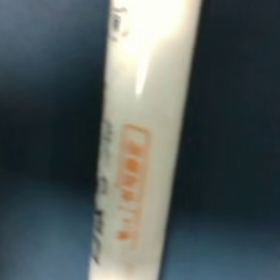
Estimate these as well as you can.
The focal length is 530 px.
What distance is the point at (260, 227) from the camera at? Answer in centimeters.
11.9 centimeters.
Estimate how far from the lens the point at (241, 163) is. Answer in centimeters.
11.4 centimeters.
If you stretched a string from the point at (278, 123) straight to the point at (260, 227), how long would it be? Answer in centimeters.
2.5 centimeters.
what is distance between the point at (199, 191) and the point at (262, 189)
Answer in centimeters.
1.4 centimeters.
